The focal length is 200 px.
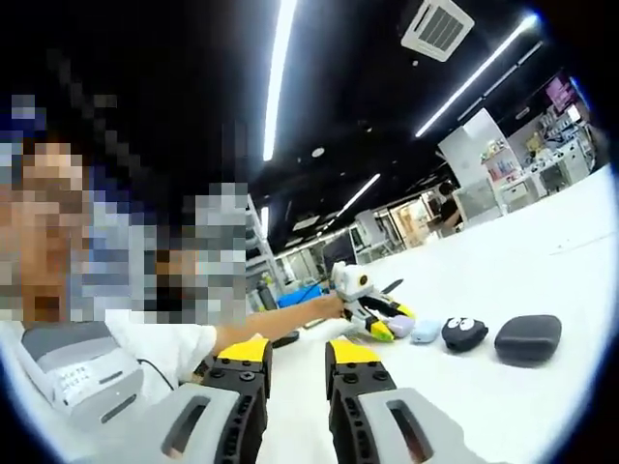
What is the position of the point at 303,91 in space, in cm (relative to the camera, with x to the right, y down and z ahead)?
(1.9, -172.0, 181.3)

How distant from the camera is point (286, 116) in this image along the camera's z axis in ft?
6.965

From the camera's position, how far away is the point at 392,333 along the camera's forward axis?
1.115 feet

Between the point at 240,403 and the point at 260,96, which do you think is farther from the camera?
the point at 260,96

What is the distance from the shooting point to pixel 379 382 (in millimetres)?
63

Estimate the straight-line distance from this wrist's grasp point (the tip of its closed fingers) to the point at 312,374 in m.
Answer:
0.309

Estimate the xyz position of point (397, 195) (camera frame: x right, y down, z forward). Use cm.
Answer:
(251.6, -128.3, 480.5)

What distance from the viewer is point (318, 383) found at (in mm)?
313

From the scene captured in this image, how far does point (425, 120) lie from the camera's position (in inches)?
108.17

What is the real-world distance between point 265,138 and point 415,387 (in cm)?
271.7

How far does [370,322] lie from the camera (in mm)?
366

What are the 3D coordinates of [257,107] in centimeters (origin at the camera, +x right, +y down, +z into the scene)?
(-48.1, -150.7, 184.0)

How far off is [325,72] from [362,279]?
2292mm

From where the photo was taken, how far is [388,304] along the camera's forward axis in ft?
1.276

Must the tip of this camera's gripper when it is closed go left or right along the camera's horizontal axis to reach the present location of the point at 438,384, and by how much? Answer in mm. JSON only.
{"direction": "right", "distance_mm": 160}

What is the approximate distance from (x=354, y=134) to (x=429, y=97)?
1.561m

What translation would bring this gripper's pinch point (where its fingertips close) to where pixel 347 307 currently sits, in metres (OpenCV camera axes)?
(0.088, 0.081, 0.290)

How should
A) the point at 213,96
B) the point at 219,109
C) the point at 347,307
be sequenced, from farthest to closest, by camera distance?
1. the point at 219,109
2. the point at 213,96
3. the point at 347,307

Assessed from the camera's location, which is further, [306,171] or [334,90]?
[306,171]

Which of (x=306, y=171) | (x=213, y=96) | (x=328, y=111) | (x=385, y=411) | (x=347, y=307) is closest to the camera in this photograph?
(x=385, y=411)

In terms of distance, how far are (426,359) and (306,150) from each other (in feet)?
10.088

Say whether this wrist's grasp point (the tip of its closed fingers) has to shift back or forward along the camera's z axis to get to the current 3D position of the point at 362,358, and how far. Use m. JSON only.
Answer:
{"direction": "back", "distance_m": 0.044}

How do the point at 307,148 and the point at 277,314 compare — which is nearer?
the point at 277,314

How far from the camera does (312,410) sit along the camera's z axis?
235mm

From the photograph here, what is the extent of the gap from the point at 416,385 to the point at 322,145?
124.80 inches

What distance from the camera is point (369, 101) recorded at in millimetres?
2185

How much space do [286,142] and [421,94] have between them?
7.552 ft
